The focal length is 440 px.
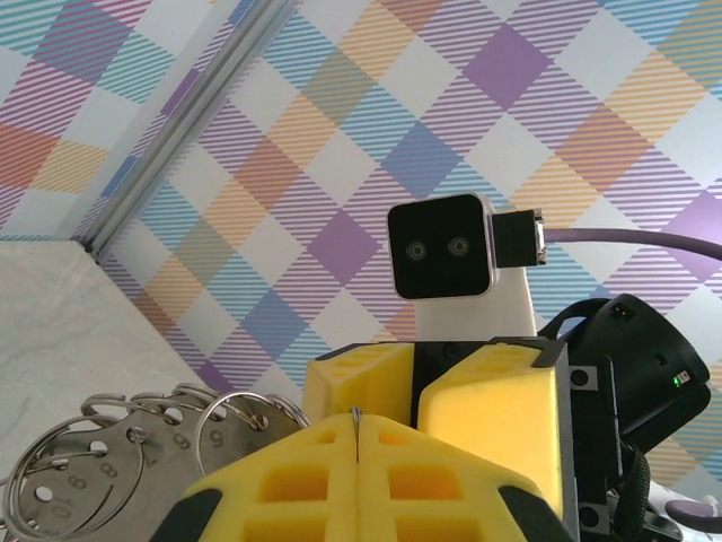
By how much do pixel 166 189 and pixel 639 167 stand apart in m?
0.735

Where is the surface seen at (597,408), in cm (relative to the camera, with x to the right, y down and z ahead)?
(8.7, 4.8, 15.7)

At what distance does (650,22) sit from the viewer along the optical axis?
57.9cm

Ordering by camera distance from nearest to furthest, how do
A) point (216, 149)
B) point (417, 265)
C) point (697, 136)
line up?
point (417, 265)
point (697, 136)
point (216, 149)

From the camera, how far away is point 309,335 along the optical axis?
72.4 centimetres

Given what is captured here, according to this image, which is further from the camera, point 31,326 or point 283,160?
point 283,160

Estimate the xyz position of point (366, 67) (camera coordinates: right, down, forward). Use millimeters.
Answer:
(17, -313, 674)

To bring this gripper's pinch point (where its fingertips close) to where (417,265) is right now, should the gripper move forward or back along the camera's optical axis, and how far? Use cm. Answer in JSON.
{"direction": "forward", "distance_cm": 9.7}

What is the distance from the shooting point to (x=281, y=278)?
0.731 meters

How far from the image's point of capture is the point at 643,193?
597 mm

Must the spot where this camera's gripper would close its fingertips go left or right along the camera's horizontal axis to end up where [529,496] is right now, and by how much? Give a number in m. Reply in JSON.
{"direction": "right", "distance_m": 0.023}

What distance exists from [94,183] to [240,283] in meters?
0.280

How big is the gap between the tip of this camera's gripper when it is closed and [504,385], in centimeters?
3.5

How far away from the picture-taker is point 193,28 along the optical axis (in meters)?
0.629

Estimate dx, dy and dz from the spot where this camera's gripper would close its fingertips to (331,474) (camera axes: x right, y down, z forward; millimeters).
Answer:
(-4, -4, -25)

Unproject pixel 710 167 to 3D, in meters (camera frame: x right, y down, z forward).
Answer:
(0.468, -0.138, 0.576)

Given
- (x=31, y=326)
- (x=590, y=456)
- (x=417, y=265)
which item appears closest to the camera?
(x=590, y=456)

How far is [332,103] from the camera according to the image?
69.1 cm

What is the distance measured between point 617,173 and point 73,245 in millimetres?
835

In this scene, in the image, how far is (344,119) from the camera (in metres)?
0.688

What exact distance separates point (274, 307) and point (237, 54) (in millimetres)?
407

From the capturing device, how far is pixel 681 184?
0.586 meters

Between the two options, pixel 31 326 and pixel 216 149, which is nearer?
pixel 31 326

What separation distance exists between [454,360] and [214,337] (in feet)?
2.164

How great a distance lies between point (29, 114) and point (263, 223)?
334 mm

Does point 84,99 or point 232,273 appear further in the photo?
point 232,273

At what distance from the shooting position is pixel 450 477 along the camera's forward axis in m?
0.069
